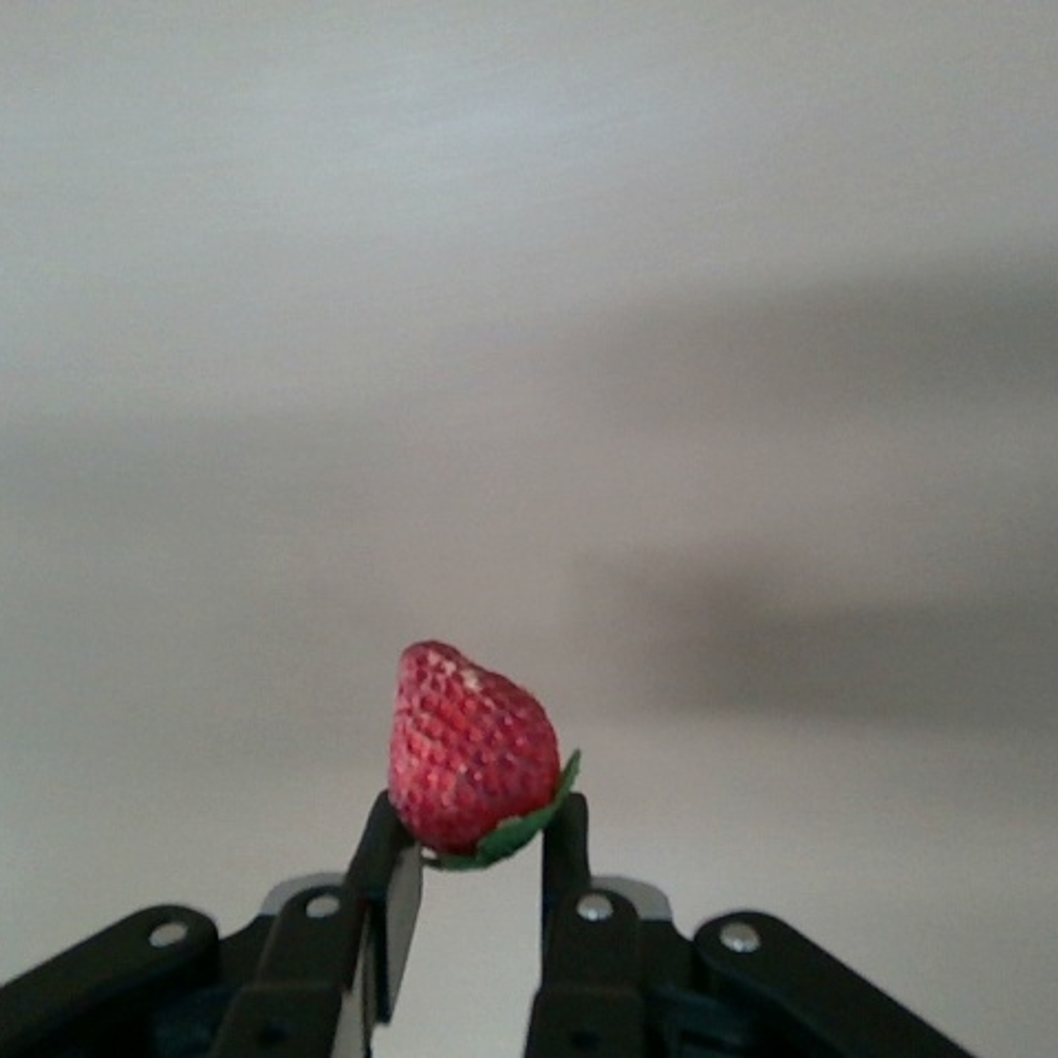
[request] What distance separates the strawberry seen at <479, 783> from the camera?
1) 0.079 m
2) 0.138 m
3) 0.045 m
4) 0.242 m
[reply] 2
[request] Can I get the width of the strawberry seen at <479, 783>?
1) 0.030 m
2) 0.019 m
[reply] 1
